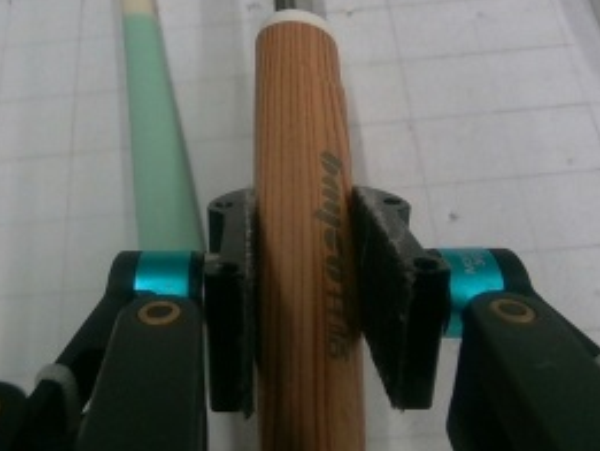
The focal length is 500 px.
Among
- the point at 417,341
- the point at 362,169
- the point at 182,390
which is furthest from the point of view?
the point at 362,169

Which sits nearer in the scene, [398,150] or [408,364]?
[408,364]

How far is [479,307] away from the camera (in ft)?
0.23

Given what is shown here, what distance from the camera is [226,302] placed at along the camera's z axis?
0.07 m

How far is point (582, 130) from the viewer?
5.45 inches

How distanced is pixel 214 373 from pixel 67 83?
0.11 metres

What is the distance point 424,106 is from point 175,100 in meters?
0.07

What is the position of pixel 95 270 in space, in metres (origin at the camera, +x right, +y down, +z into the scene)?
(-0.052, 0.011, 0.124)

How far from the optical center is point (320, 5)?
151 mm

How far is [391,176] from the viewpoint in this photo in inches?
5.25

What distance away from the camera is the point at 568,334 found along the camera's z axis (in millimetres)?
64

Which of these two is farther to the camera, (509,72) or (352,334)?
(509,72)

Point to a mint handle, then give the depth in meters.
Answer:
(157, 146), 0.130 meters

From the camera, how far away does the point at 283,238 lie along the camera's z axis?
0.09 meters

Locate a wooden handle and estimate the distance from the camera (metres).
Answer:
[300,169], 0.089 metres

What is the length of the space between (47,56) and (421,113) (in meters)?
0.11

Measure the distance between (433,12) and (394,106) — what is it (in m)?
0.04

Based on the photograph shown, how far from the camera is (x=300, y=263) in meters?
0.08

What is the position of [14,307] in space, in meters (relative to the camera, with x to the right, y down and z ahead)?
(-0.072, 0.021, 0.120)
